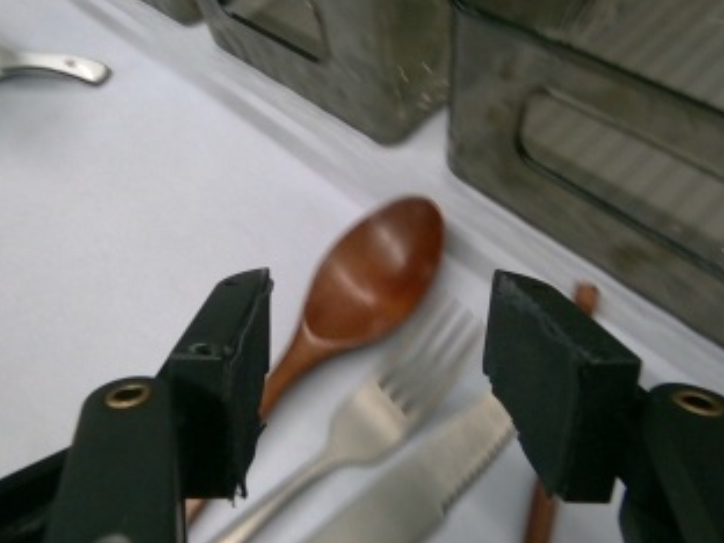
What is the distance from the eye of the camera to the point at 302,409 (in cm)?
17.5

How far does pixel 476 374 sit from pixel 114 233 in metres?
0.173

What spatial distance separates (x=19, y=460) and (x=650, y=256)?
23.0 centimetres

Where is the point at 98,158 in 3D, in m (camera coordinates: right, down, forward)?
(-0.140, -0.060, 0.259)

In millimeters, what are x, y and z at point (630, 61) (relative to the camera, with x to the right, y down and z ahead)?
(123, -97, 238)

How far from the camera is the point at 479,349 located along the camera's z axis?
0.587 ft

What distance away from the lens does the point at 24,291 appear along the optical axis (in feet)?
0.720

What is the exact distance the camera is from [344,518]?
154mm

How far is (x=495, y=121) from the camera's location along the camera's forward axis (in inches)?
6.89

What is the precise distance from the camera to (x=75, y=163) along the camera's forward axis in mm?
260

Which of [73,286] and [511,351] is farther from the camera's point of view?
[73,286]

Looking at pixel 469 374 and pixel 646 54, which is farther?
pixel 646 54

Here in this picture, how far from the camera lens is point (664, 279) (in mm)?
166

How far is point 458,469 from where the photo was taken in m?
0.156

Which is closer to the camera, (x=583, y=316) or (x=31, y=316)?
(x=583, y=316)

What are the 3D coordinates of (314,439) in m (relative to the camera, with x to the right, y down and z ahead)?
(-0.016, 0.057, 0.169)

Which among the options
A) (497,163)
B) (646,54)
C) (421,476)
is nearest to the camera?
(421,476)

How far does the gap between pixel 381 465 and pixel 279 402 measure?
41mm

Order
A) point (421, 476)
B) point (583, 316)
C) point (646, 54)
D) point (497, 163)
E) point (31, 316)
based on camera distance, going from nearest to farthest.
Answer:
point (583, 316) → point (421, 476) → point (497, 163) → point (31, 316) → point (646, 54)

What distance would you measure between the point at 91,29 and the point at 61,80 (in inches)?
2.06

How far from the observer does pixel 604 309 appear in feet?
0.593

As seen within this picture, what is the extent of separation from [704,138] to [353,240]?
109mm

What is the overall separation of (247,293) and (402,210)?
0.360 ft
